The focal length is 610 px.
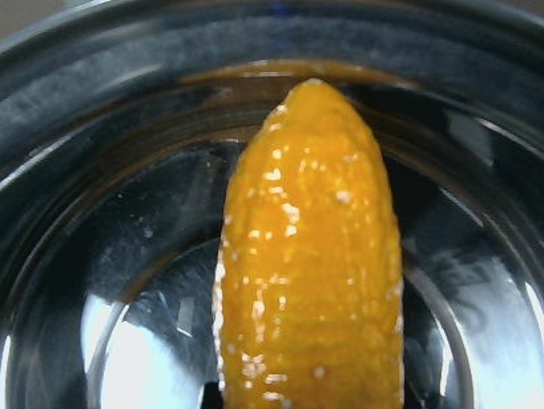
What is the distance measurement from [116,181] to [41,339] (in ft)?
0.183

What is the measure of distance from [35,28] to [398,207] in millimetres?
119

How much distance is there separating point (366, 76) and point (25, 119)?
0.081m

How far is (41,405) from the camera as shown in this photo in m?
0.195

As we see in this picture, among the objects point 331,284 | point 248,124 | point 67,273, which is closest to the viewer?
point 331,284

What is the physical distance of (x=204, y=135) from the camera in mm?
177

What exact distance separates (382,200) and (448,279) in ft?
0.259

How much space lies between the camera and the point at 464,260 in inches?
7.89

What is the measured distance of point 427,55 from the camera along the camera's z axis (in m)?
0.141

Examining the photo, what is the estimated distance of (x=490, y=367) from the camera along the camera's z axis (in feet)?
0.675

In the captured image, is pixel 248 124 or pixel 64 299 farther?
pixel 64 299

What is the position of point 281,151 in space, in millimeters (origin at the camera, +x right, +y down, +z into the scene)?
(2, -12, 137)

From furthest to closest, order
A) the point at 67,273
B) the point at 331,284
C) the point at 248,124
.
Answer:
the point at 67,273
the point at 248,124
the point at 331,284

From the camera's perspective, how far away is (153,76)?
144 millimetres

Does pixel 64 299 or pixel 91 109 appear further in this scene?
pixel 64 299

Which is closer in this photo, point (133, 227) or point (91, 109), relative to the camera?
point (91, 109)

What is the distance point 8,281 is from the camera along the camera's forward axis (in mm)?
180

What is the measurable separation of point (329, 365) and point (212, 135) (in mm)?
76

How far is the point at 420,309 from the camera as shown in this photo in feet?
0.700

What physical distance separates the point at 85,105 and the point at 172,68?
0.022 meters

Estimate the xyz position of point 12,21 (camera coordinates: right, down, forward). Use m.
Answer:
(-0.106, -0.075, 0.249)

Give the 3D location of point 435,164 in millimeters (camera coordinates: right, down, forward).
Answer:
(48, -12, 180)

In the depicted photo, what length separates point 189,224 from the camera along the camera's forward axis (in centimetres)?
19.8
